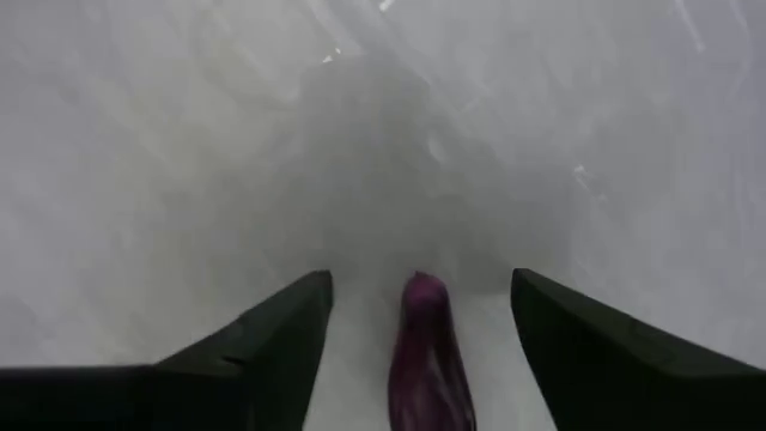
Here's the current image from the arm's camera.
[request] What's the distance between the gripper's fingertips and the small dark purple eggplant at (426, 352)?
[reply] Roughly 1.8 cm
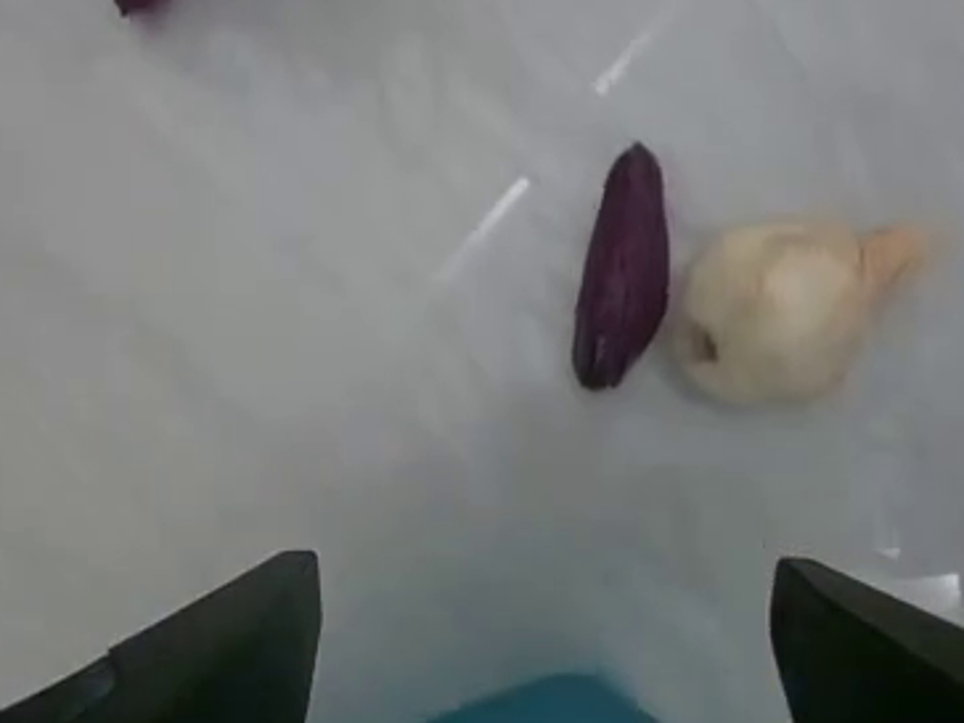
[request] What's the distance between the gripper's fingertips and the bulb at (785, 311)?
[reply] Roughly 9.1 cm
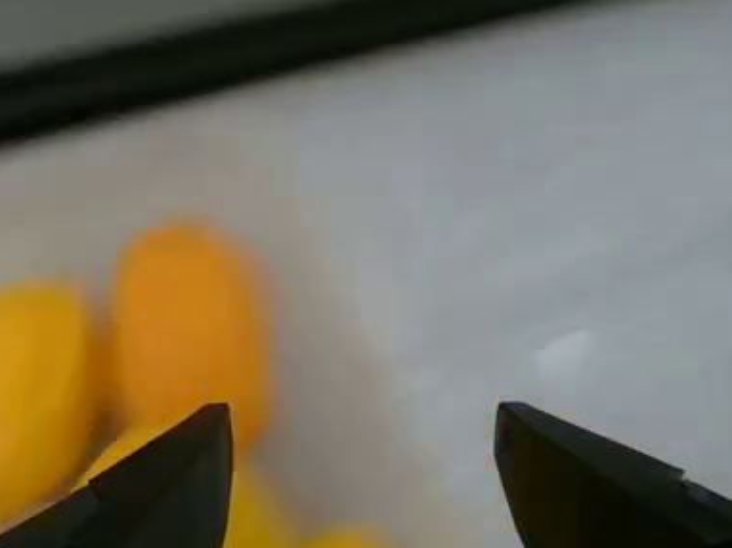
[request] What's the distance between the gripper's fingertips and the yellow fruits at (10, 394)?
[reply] Roughly 9.6 cm
